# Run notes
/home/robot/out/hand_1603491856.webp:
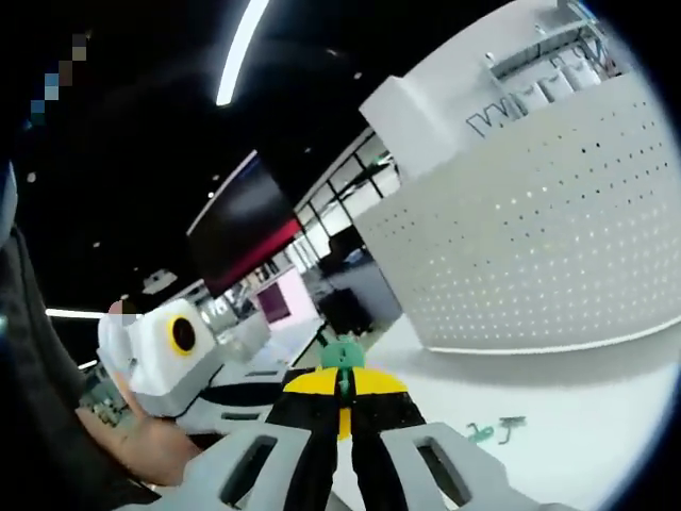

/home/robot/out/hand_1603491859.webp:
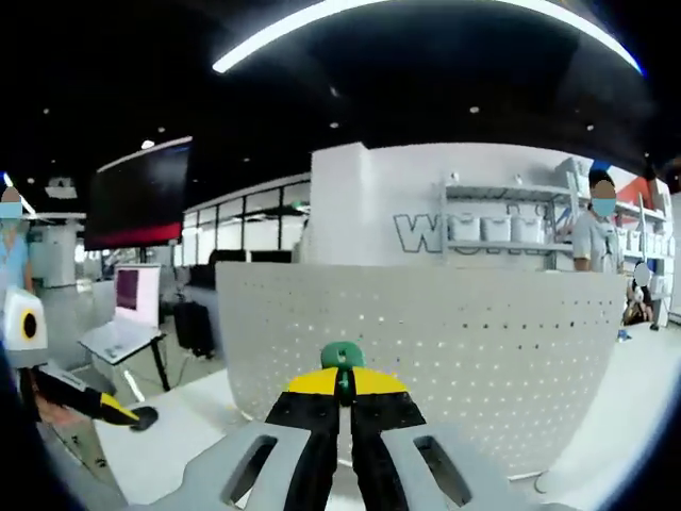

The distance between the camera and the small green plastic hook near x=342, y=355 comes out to 126 mm.
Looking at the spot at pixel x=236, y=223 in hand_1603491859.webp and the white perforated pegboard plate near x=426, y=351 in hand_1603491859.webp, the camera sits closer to the white perforated pegboard plate near x=426, y=351 in hand_1603491859.webp.
